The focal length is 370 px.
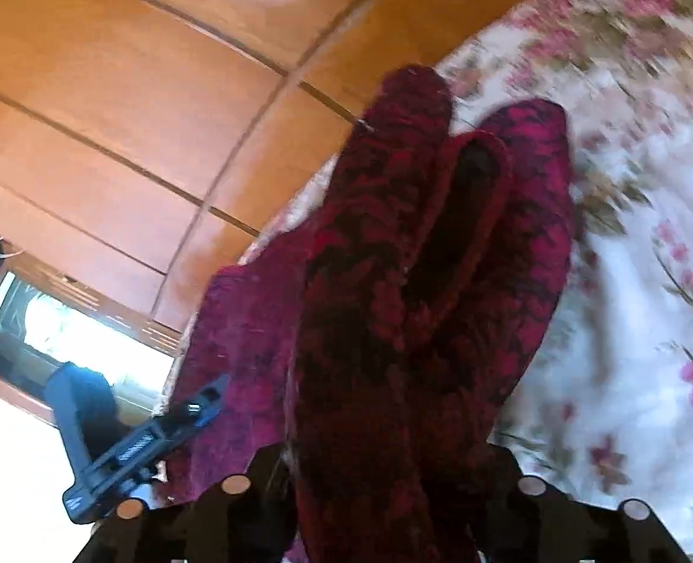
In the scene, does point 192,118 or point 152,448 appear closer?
point 152,448

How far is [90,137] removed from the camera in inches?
25.12

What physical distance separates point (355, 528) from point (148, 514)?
51 mm

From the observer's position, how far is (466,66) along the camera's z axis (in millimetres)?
354

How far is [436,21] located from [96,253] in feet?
3.666

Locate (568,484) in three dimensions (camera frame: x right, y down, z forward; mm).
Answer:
(75, 67, 93)

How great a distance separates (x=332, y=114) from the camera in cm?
58.2

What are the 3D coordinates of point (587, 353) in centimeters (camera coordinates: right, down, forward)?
(8.9, 2.5, 11.3)

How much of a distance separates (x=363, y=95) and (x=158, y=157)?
44.9 cm

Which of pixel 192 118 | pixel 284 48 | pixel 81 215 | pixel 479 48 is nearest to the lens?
pixel 479 48

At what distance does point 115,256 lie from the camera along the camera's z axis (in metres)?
0.991

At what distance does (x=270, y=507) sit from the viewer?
0.236ft

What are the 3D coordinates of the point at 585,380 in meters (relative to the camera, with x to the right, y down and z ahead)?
(0.086, 0.034, 0.109)

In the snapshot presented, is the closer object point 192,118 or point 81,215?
point 192,118

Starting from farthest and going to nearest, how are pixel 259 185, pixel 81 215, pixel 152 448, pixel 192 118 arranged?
pixel 81 215 → pixel 259 185 → pixel 192 118 → pixel 152 448

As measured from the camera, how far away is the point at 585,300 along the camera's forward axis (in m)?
0.124

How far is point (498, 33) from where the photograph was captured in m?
0.338

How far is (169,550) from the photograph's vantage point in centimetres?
6.0

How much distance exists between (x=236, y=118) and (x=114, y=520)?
666 mm

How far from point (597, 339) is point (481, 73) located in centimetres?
31.6

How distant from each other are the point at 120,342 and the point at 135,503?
3.182 metres

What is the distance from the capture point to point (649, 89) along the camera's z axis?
0.452ft

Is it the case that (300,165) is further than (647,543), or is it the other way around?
(300,165)
